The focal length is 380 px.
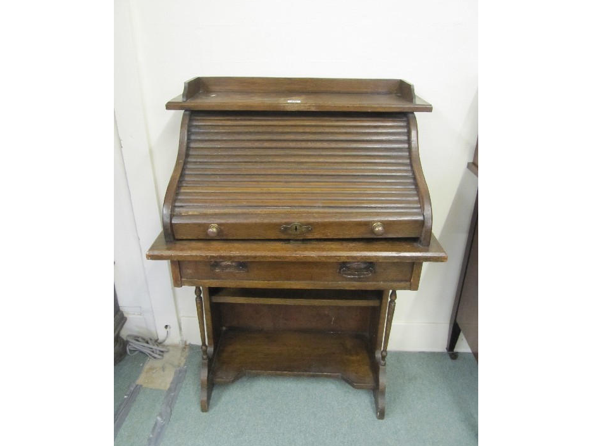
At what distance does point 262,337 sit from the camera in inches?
79.2

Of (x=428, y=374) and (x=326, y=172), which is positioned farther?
(x=428, y=374)

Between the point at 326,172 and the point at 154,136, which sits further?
the point at 154,136

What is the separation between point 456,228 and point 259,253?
110cm

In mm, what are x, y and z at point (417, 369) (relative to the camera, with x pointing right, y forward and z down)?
(651, 2029, 793)

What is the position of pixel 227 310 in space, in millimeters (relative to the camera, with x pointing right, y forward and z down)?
(-373, 2006, 466)

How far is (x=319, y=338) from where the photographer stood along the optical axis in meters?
2.01

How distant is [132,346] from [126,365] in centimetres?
11

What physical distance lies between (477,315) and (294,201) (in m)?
1.05

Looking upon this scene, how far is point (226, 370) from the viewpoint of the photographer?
184cm

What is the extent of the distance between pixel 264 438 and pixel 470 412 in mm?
981

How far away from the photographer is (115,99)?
159 cm

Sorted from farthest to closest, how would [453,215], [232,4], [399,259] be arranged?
1. [453,215]
2. [232,4]
3. [399,259]

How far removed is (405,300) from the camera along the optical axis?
6.67ft

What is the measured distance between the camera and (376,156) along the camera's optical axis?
1414mm

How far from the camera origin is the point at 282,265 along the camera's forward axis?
52.3 inches

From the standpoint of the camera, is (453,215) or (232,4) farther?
(453,215)

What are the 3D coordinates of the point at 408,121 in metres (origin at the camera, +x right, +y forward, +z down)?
(0.43, 1.44, -0.39)

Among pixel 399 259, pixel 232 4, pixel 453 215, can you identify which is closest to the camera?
pixel 399 259

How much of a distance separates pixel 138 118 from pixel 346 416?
5.41ft

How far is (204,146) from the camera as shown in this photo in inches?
56.1

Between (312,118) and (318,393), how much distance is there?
131cm

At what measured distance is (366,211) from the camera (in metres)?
1.29
